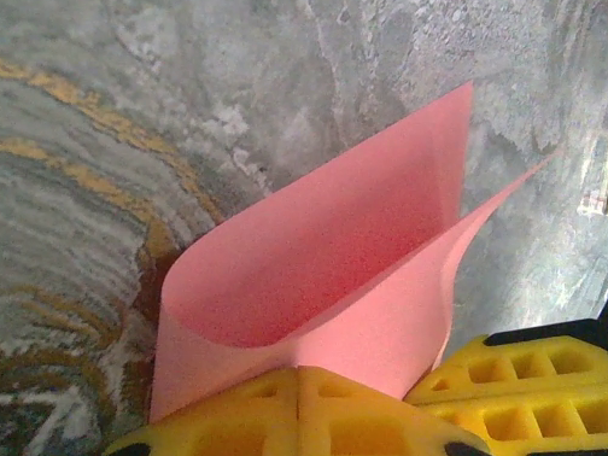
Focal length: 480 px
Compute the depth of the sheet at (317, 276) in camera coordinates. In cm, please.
Approximately 9.0 cm.
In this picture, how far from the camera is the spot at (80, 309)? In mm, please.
Approximately 54 mm.
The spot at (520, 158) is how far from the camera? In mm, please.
Approximately 164 mm.
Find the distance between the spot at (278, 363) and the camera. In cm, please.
Approximately 8.8 cm.
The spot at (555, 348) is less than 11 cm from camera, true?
Nope.
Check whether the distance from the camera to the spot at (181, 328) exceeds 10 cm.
Nope.
